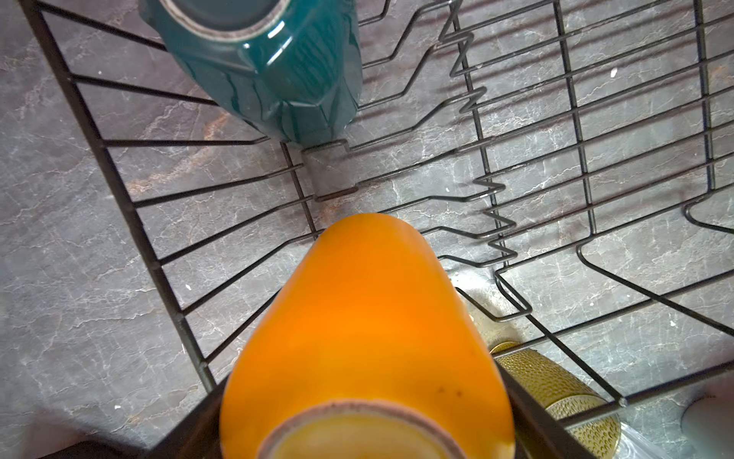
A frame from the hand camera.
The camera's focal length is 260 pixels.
sensor-to-teal mug distance - 89 mm
lens-to-spot at pixel (455, 26) distance - 210 mm
